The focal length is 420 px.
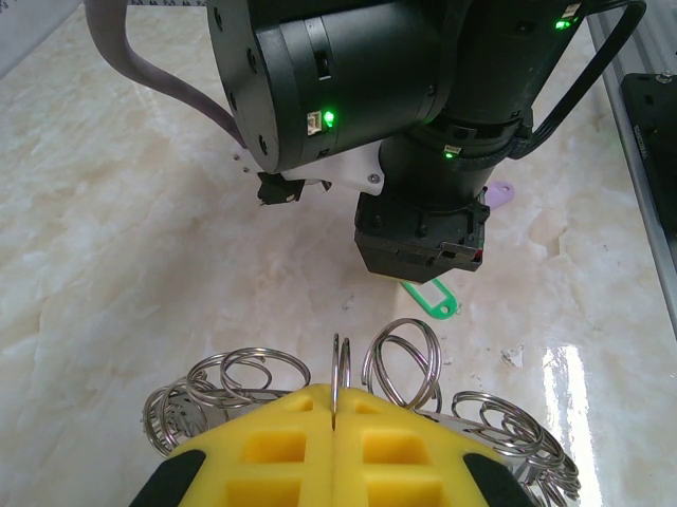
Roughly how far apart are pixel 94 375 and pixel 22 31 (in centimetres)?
55.9

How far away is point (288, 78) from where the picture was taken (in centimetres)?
10.2

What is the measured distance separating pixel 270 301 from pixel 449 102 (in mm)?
201

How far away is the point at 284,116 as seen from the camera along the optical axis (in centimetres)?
10.7

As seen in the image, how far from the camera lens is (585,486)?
0.225 meters

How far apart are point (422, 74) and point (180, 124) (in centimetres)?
38.1

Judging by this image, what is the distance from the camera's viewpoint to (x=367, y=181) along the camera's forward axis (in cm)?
19.9

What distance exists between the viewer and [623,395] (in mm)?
250

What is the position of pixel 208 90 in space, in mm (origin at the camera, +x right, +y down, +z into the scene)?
(-139, -189, 469)

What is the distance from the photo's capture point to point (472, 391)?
0.846ft

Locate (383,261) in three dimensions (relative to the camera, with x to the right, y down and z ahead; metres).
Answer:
(0.030, 0.003, 0.238)

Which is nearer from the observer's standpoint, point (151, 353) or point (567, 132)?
point (151, 353)

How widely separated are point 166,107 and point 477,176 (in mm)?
390

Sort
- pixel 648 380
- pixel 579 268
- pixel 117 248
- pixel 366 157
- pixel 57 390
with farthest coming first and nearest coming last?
1. pixel 117 248
2. pixel 579 268
3. pixel 57 390
4. pixel 648 380
5. pixel 366 157

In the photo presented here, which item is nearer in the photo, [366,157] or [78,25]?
[366,157]

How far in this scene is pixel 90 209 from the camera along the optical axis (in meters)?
0.375

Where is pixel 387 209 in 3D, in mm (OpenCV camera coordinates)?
(28, -23, 205)

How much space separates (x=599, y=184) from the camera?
0.346m

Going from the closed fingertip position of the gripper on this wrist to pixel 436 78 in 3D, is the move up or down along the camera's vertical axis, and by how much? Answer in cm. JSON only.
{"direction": "up", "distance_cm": 8.6}

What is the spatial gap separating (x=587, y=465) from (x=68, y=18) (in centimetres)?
79.6

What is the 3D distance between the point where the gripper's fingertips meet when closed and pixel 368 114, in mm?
80

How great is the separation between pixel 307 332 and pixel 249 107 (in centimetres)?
19.2

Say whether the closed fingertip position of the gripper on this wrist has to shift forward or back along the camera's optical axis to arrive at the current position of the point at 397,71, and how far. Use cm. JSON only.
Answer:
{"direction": "forward", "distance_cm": 1.9}

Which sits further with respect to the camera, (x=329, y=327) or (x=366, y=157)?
(x=329, y=327)

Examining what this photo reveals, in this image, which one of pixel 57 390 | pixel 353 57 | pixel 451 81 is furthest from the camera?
pixel 57 390

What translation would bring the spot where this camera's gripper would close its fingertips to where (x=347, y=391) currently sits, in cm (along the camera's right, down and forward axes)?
(0.3, -0.6, -0.7)

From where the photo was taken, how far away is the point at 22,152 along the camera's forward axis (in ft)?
1.409
